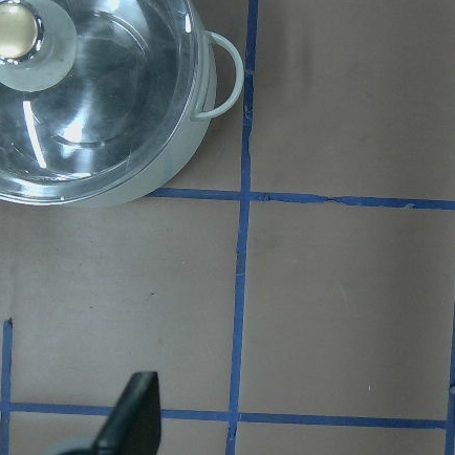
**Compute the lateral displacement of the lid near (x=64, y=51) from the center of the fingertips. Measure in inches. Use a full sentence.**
The arm's lateral step to align the jaws with the lid near (x=64, y=51) is 6.2 inches left.

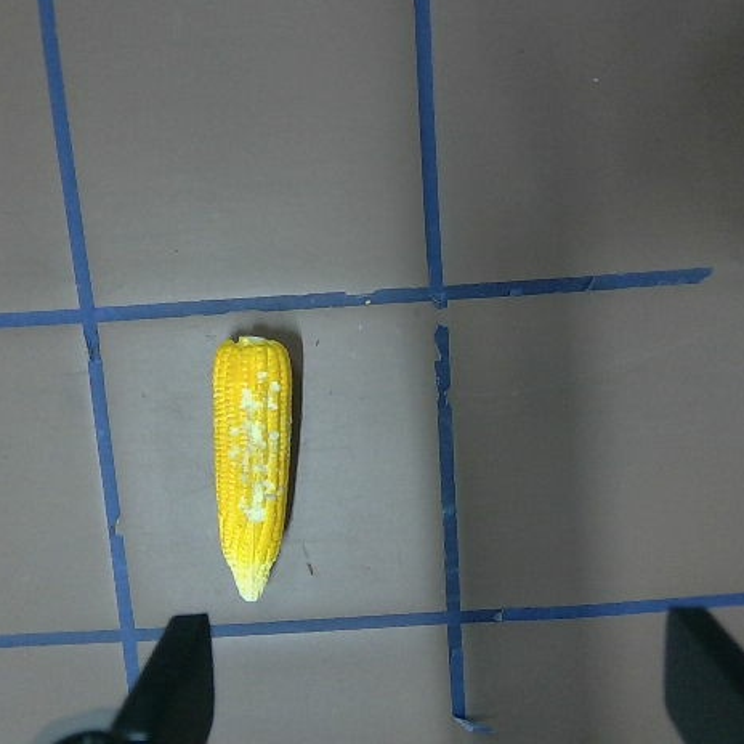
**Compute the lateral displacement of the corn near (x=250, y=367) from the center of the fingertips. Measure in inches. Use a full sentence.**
The arm's lateral step to align the jaws with the corn near (x=250, y=367) is 3.7 inches left.

